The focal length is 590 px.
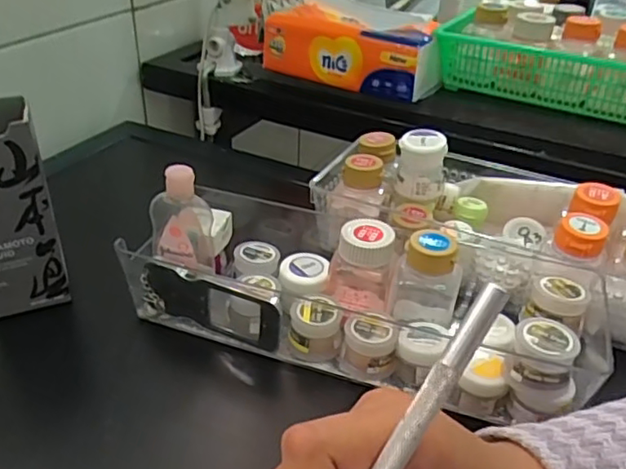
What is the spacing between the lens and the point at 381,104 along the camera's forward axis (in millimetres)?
613

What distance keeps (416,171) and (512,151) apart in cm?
13.3

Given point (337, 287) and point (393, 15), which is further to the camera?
point (393, 15)

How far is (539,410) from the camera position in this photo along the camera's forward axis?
0.333 meters

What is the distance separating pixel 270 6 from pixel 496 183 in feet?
1.172

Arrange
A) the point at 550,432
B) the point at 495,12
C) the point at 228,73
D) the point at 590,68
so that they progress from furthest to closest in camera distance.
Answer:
the point at 228,73, the point at 495,12, the point at 590,68, the point at 550,432

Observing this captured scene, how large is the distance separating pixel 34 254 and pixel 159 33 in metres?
0.531

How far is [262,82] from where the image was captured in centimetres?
65.8

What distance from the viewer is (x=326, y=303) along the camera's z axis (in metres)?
0.392

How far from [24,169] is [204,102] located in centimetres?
34.0

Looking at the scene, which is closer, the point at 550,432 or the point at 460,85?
the point at 550,432

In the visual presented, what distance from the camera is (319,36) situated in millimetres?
586

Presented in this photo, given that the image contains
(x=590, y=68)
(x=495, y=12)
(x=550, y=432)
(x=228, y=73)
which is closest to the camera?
(x=550, y=432)

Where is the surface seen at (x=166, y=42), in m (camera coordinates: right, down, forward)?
(-0.207, -0.271, 0.839)

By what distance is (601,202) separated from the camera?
1.362ft

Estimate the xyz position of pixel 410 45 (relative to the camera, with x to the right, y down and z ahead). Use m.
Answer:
(0.087, -0.171, 0.551)

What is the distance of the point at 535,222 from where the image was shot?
0.461 meters

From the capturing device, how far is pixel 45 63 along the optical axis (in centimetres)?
60.4

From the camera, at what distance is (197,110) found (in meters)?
0.684

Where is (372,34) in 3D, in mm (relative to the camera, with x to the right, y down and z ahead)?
(56, -189, 575)

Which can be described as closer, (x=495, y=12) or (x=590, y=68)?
(x=590, y=68)

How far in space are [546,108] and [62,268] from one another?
451mm

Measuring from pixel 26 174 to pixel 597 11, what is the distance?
2.401 feet
